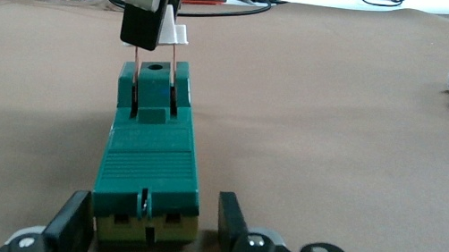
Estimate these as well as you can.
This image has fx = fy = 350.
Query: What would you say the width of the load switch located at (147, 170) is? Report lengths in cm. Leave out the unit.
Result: 4.3
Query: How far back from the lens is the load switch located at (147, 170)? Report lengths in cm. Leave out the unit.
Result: 15.0
